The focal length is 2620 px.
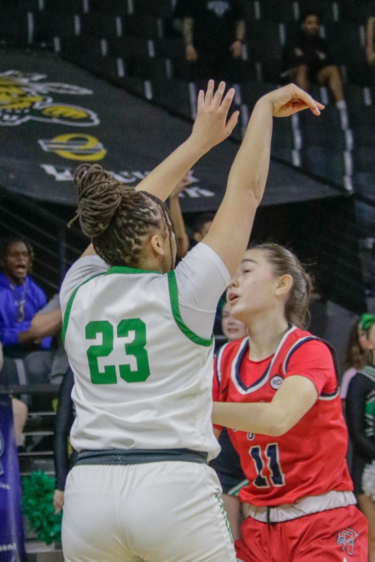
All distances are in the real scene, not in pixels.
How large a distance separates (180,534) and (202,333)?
0.47 m

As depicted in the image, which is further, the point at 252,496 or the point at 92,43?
the point at 92,43

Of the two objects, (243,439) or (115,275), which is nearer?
(115,275)

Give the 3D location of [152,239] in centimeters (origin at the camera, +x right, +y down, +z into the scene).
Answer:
(-8, -9, 602)

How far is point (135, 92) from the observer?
2569 centimetres

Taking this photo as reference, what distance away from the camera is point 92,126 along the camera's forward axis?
76.3ft

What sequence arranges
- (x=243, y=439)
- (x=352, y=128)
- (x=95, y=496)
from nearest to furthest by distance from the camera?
(x=95, y=496)
(x=243, y=439)
(x=352, y=128)

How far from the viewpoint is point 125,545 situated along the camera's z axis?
581cm

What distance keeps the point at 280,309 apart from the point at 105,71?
2033 centimetres

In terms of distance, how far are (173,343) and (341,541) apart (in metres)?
1.77

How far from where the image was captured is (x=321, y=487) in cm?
762

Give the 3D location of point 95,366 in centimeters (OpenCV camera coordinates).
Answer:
(-21, 20, 598)

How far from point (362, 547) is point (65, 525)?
1.71m

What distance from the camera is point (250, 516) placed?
311 inches

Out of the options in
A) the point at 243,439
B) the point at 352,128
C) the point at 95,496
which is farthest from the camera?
the point at 352,128

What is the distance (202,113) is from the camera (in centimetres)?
644

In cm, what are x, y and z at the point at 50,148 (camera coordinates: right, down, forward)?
(-115, -111, 2194)

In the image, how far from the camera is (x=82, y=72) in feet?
87.1

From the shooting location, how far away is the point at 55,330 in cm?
1728

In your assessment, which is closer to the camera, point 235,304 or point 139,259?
point 139,259

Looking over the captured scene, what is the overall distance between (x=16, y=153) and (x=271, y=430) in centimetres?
1490

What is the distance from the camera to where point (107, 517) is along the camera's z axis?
5.80m

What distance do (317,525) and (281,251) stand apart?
3.01ft
